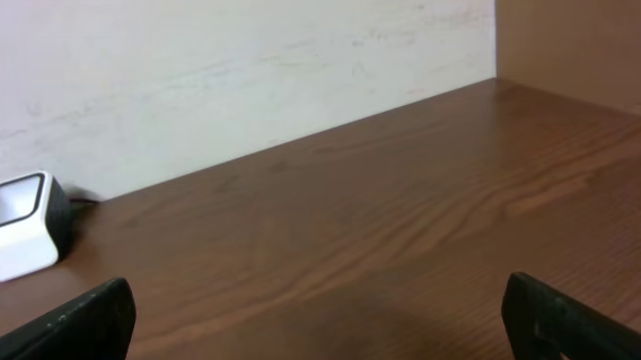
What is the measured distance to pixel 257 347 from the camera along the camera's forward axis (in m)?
0.290

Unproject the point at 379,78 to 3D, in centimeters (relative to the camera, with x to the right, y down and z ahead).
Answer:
(10.3, -17.7, 63.7)

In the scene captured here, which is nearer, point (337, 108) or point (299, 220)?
point (299, 220)

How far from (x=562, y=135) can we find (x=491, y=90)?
0.670 ft

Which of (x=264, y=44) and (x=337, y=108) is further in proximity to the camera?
(x=337, y=108)

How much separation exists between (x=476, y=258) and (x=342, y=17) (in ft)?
1.386

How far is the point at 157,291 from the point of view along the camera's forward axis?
1.207 feet

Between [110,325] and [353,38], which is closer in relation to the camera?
[110,325]

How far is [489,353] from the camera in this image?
25.1 centimetres

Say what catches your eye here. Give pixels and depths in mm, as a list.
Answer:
- pale wall (214, 43): 532 mm

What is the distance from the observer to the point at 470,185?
42.4 centimetres

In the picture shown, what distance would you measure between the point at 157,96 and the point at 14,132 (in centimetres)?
20.0

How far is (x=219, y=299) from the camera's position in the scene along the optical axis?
344mm

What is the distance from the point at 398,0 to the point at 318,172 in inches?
12.47

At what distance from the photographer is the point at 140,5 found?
48.4 centimetres

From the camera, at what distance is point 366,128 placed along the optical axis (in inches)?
24.56

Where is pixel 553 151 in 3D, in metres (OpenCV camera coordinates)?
(0.286, -0.035, 0.452)

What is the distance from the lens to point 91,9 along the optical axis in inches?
18.47
